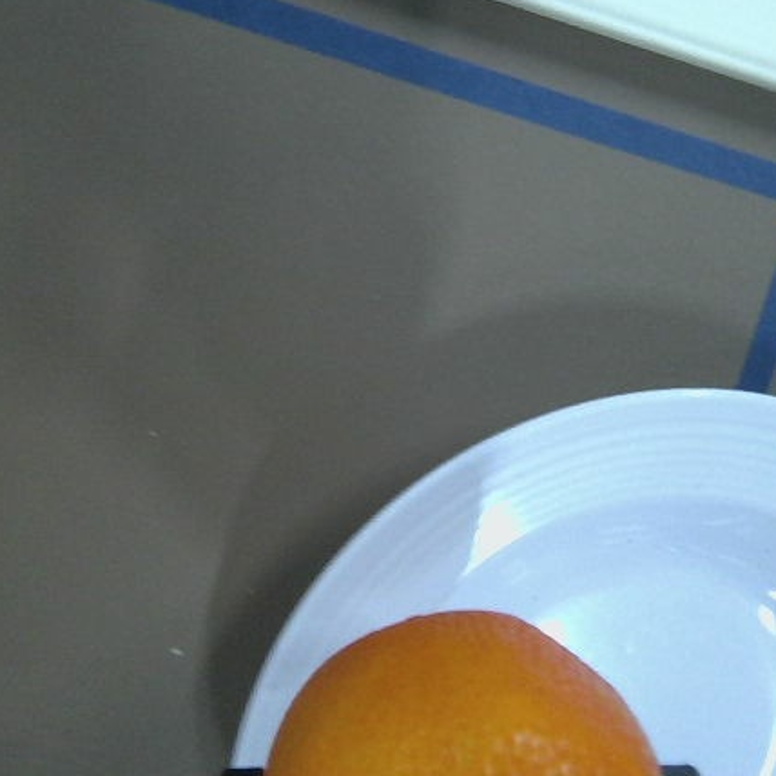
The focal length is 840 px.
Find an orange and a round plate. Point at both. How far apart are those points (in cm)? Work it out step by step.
Orange: at (461, 693), depth ≈ 13.1 cm
Round plate: at (760, 568), depth ≈ 22.9 cm
Gap across the image ≈ 8.9 cm
Depth gap = 22.9 − 13.1 = 9.8 cm
Straight-line distance = √(gap across the image² + depth gap²) = √(8.9² + 9.8²) = 13.2 cm
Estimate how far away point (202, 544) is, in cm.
22.9
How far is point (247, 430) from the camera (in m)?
0.23
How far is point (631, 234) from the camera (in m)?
0.24
